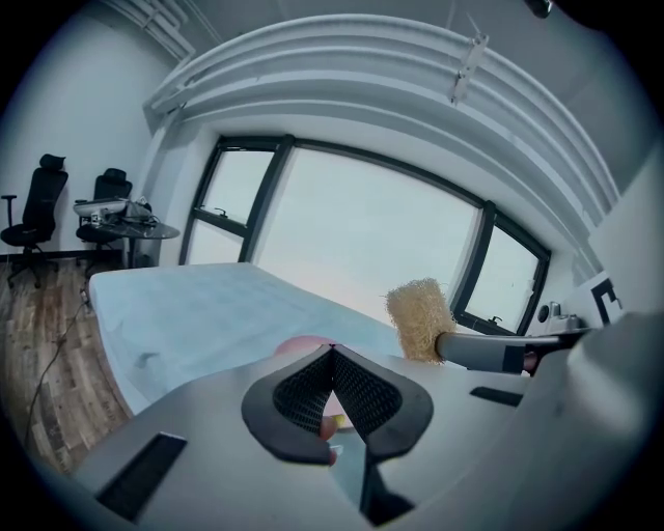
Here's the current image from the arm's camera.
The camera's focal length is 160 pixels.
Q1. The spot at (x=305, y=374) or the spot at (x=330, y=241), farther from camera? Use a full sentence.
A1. Of the spot at (x=305, y=374) and the spot at (x=330, y=241), the camera is farther from the spot at (x=330, y=241).

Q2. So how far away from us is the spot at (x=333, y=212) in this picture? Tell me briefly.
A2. The depth of the spot at (x=333, y=212) is 111.7 cm.

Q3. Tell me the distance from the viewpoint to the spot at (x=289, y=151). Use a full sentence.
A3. The spot at (x=289, y=151) lies at roughly 112.0 cm from the camera.

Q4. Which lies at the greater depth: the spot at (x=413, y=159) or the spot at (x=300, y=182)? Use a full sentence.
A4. Of the spot at (x=413, y=159) and the spot at (x=300, y=182), the one with the larger depth is the spot at (x=300, y=182).

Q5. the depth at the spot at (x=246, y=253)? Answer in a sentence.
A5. The distance from the camera to the spot at (x=246, y=253) comes out to 116.6 cm.

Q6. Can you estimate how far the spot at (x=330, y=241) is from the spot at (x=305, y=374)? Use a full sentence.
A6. The estimated distance from the spot at (x=330, y=241) to the spot at (x=305, y=374) is 108.5 cm.

